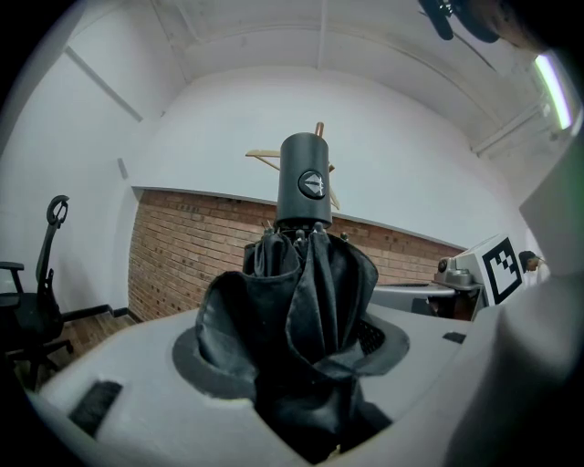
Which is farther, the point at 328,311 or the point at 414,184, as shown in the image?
the point at 414,184

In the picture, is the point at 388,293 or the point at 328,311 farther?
the point at 388,293

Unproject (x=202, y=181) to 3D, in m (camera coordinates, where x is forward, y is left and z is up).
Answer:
(0.815, 0.622, 0.356)

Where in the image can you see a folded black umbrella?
[306,301]

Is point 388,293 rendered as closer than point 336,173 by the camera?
Yes

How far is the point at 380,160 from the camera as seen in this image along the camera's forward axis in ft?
2.550

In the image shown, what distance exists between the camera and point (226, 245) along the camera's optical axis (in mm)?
901

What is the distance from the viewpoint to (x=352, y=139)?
801 millimetres

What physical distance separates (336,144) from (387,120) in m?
0.593

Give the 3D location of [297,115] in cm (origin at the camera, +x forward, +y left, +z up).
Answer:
(84.5, -3.9, 87.9)

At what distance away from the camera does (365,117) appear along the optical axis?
819 mm

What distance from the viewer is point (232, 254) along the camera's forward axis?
0.892m

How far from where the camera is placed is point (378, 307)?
0.082 meters

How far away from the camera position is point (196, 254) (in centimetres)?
90.0

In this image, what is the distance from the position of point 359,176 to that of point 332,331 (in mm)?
900

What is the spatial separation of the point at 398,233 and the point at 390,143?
2.202 feet

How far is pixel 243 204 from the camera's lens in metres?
0.929

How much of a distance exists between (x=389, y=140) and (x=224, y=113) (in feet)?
4.399
